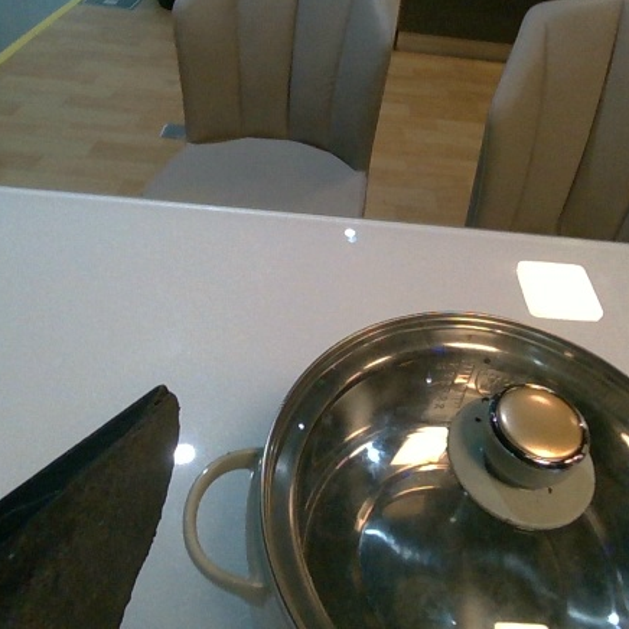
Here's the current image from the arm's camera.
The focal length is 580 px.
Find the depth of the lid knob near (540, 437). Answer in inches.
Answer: Somewhere near 9.6 in.
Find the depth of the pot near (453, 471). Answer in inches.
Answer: Somewhere near 10.1 in.
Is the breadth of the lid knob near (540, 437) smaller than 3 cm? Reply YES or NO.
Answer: NO
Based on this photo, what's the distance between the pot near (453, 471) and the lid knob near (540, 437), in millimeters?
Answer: About 41 mm.
